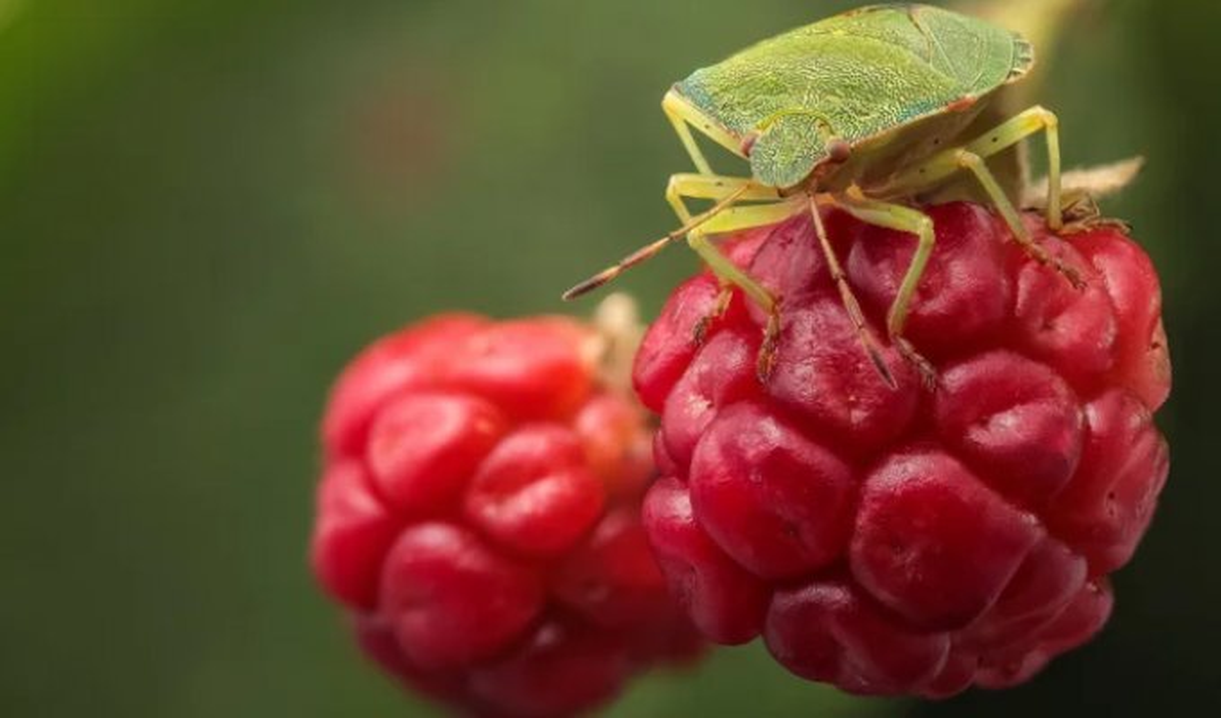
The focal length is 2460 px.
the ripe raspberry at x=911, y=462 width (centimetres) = 1.7
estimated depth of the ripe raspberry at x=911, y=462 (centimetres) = 7.6
